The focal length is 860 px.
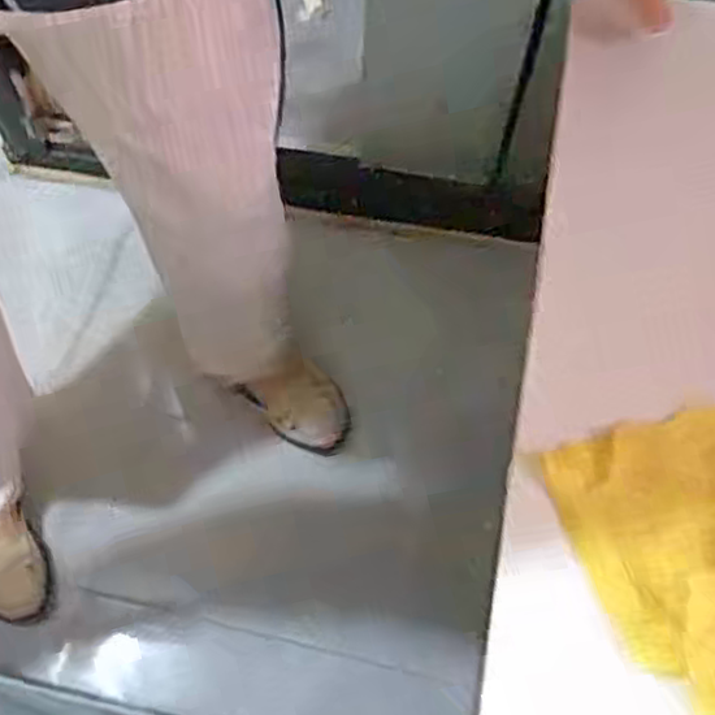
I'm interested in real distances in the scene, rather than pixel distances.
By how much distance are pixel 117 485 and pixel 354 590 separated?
0.337 metres

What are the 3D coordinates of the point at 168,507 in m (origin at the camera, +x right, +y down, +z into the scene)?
(-0.254, 0.200, 1.112)

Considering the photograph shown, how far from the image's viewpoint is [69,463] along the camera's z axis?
1.088 meters

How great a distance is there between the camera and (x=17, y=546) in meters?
0.993

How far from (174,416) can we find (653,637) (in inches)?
30.83

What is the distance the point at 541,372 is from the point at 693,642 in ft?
0.601

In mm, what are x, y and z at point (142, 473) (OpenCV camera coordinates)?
(-290, 156, 1119)

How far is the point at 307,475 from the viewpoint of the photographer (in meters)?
1.148

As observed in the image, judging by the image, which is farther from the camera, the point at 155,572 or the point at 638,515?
the point at 155,572

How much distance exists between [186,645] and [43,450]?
310 mm

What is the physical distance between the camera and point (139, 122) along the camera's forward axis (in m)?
0.593

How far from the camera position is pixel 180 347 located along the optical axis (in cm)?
117.5

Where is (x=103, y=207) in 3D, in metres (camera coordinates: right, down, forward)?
(-0.352, -0.204, 1.167)

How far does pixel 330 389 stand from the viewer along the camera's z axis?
3.497 ft

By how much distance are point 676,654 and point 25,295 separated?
0.916 metres

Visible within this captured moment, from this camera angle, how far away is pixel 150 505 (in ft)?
3.630

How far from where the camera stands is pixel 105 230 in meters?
1.168

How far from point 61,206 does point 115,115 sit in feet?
1.982

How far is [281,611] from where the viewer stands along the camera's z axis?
3.535 ft

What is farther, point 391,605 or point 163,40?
point 391,605

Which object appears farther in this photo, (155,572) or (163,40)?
(155,572)
